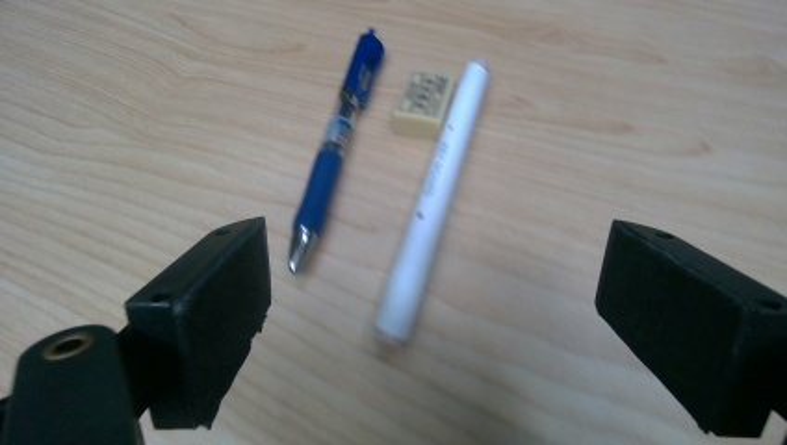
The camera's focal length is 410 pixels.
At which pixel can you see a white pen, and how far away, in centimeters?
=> (433, 195), 15 cm
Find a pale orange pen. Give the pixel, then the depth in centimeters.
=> I can't answer that: there isn't a pale orange pen in the photo.
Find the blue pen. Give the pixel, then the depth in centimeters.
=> (336, 145), 17 cm
